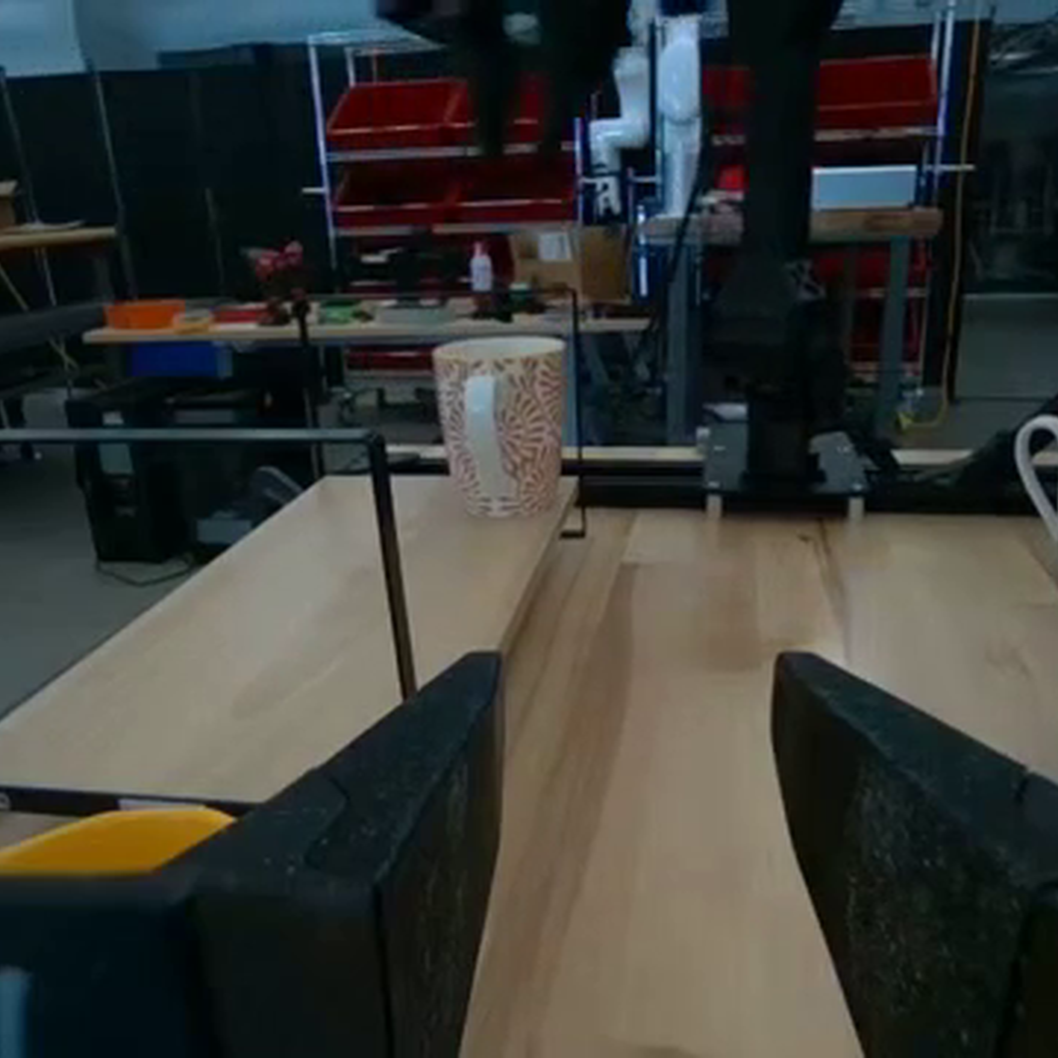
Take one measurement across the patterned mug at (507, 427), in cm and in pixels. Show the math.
Physical size ≈ 7.6 cm
Opposite edges: (442, 427), (562, 427)
Size in pixels = 562 − 442 = 120 px
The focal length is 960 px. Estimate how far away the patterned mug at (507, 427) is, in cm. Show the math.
Depth = focal length × physical size ÷ size in pixels = 960 × 7.6 ÷ 120 = 60.8 cm
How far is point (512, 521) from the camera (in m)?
0.616
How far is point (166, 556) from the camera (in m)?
3.368
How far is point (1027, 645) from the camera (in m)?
0.532
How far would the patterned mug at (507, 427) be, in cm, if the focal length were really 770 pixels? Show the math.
Depth = focal length × physical size ÷ size in pixels = 770 × 7.6 ÷ 120 = 48.8 cm
